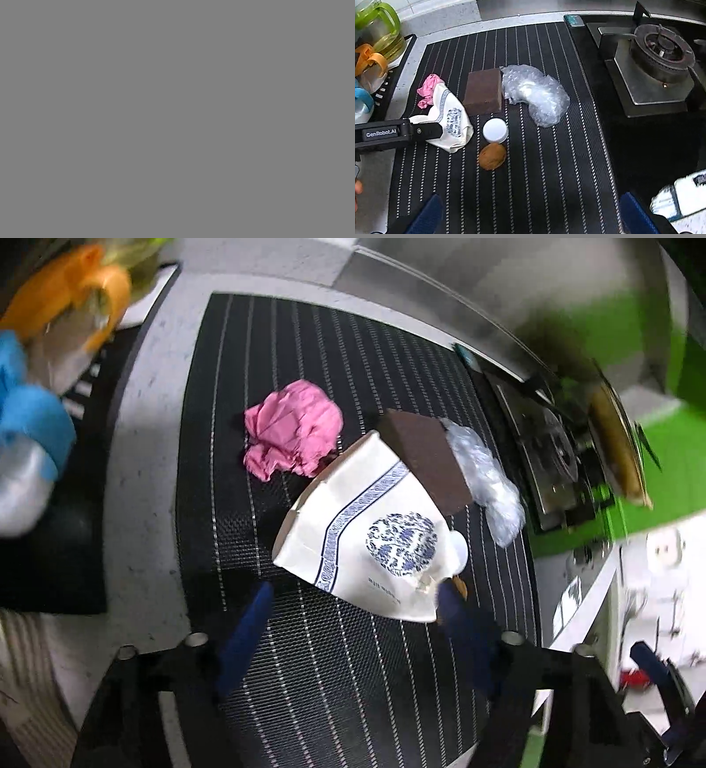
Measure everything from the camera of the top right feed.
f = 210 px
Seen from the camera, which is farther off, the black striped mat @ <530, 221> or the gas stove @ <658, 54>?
Probably the gas stove.
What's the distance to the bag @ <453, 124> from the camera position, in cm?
Close to 27.4 centimeters.
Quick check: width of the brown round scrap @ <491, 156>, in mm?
Best guess: 32 millimeters.
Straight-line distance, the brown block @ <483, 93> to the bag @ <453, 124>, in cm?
About 5.7 centimeters apart.
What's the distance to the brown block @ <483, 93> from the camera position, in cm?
Close to 27.8 centimeters.
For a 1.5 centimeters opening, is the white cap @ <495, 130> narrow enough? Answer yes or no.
No.
